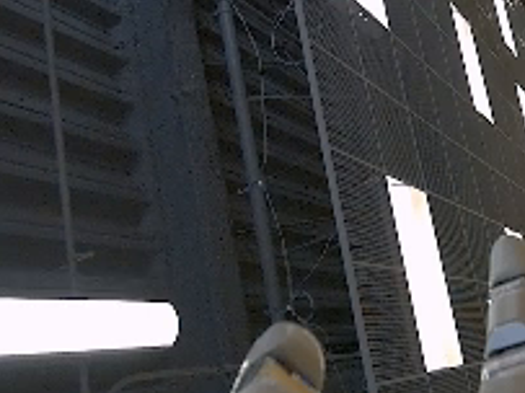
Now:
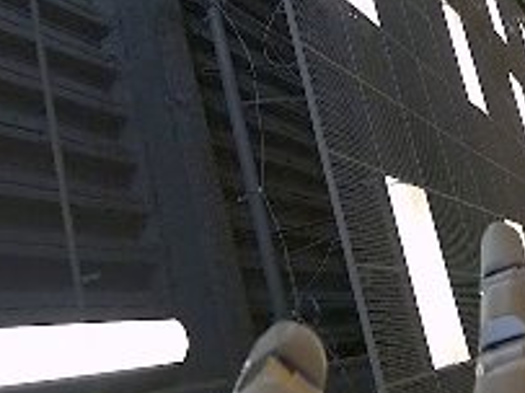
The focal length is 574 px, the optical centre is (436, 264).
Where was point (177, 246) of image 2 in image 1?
[175, 235]
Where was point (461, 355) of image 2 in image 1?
[454, 355]
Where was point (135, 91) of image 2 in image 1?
[142, 80]
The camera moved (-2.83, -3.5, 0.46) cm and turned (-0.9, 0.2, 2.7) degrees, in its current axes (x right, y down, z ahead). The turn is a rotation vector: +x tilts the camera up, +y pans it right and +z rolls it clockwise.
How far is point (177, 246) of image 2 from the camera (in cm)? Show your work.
Match in image 1: (175, 235)
Lens distortion: small
With the camera's turn undone = (175, 235) rotated by (0.9, -0.2, -2.7) degrees = (171, 238)
Shift in y = 238 - 246 = -8 px, too small to triangulate
Estimated depth: about 302.3 cm
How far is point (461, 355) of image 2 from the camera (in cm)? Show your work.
Match in image 1: (454, 355)
Lens distortion: small, but non-square pixels can throw off triangulation
Estimated depth: about 379.3 cm
